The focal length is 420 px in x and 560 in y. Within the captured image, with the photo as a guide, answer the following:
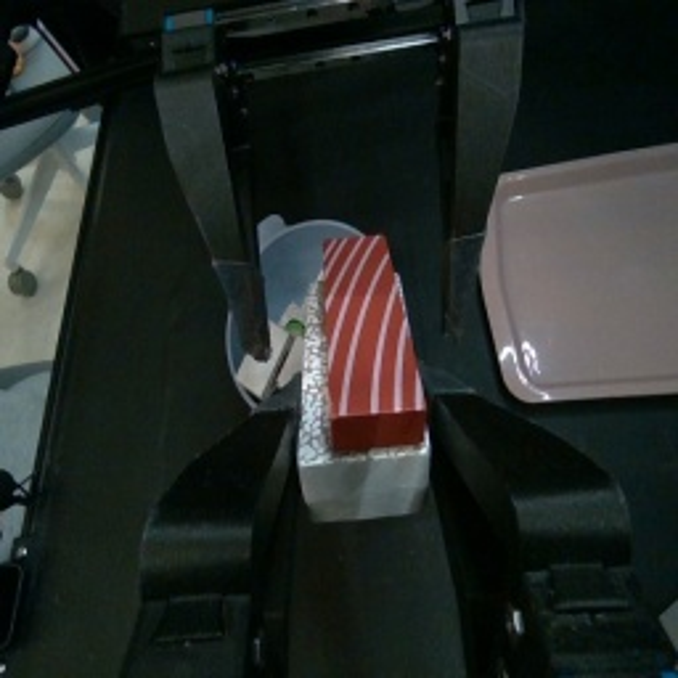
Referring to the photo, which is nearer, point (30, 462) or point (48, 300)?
point (30, 462)

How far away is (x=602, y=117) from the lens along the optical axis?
0.39m

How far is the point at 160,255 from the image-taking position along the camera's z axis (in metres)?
0.42

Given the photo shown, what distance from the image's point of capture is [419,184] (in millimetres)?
395

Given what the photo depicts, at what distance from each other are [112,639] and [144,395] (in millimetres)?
141

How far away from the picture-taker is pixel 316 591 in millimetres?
282

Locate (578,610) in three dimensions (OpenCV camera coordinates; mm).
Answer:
(39, 34, 67)

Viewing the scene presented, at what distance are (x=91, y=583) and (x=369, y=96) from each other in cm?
42.6

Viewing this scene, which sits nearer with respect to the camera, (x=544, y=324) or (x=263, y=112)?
(x=544, y=324)

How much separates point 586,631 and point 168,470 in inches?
12.74

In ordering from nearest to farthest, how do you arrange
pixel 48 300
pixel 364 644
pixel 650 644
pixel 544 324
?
pixel 650 644
pixel 364 644
pixel 544 324
pixel 48 300

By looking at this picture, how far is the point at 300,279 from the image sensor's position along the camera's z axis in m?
0.35

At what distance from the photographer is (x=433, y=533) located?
28.3cm

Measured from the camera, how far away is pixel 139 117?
1.691 ft

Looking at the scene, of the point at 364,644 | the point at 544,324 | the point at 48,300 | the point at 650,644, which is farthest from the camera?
the point at 48,300

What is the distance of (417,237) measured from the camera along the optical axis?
37.3 centimetres

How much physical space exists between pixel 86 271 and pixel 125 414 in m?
0.15

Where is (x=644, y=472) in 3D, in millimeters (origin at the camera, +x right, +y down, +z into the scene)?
(200, 67, 271)

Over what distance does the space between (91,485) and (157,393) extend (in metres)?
0.07

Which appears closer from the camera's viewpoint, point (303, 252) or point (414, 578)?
point (414, 578)

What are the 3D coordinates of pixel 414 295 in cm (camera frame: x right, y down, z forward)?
(6.2, -2.6, 35.2)

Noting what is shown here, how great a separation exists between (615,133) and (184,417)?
428 millimetres

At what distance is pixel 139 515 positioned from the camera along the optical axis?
32.2cm
